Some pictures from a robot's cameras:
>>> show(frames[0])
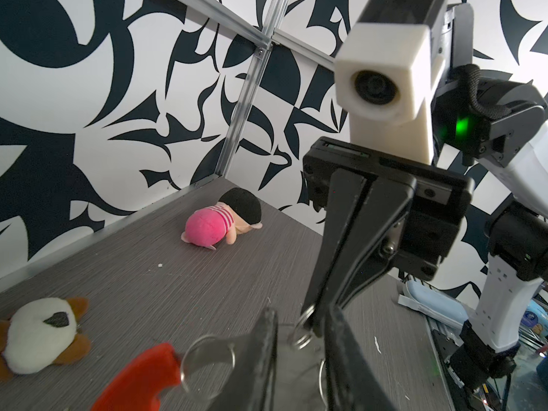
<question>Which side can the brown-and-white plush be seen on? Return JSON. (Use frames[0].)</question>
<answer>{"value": "left"}</answer>
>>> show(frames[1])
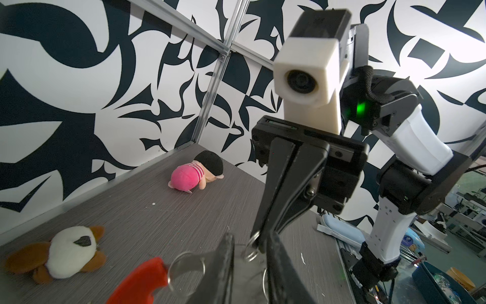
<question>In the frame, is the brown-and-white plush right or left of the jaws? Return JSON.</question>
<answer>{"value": "left"}</answer>
